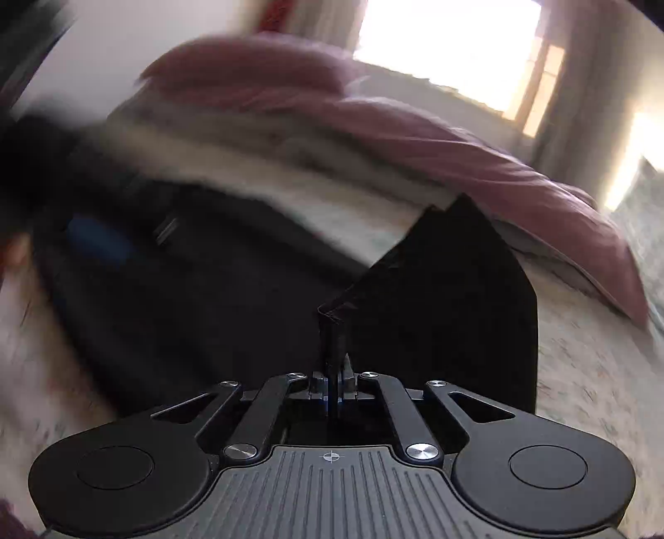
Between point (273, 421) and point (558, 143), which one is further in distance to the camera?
point (558, 143)

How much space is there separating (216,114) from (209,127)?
0.038 meters

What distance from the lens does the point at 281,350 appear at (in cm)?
21.3

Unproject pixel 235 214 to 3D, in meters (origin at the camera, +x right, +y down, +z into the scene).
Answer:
(-0.117, -0.086, 0.349)

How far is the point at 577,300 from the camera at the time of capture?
505 millimetres

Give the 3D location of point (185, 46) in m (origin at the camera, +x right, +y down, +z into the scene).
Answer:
(-0.461, -0.742, 0.654)

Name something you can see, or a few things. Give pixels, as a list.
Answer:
- peak (457,270)

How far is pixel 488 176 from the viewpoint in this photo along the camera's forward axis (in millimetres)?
574

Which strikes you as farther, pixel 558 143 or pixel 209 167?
pixel 558 143

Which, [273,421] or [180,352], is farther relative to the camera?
[180,352]

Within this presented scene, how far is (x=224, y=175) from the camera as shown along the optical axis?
0.497 m

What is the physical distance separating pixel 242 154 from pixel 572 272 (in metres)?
0.812

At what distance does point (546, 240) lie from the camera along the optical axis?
568 mm

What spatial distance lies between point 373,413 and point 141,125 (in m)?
1.003

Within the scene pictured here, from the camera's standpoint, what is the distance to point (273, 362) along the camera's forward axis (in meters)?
0.201

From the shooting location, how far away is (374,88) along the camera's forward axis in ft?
6.587

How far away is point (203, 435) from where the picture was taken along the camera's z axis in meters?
0.061
